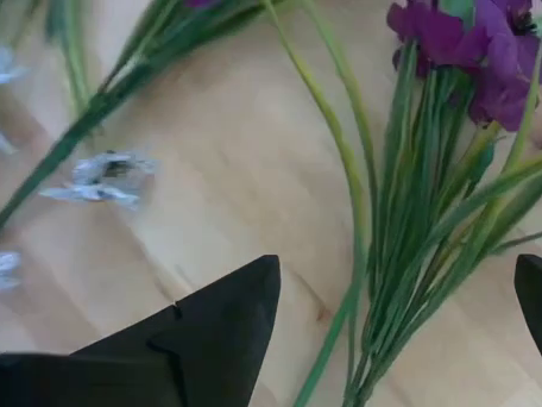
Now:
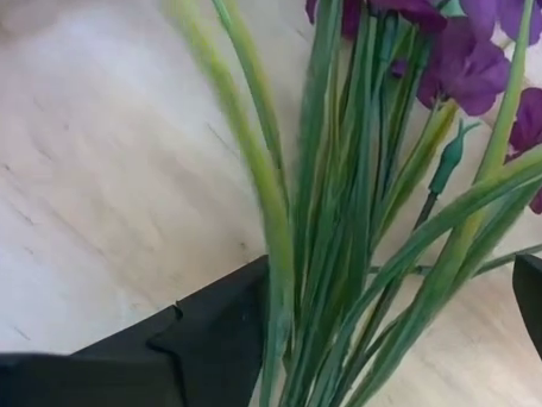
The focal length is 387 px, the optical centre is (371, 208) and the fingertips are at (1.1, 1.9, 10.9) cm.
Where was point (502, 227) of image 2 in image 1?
[521, 211]
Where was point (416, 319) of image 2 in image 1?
[449, 283]
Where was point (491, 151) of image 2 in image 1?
[514, 154]
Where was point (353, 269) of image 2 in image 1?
[417, 236]
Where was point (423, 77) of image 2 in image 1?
[471, 106]
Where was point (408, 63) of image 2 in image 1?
[460, 96]
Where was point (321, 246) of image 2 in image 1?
[397, 218]
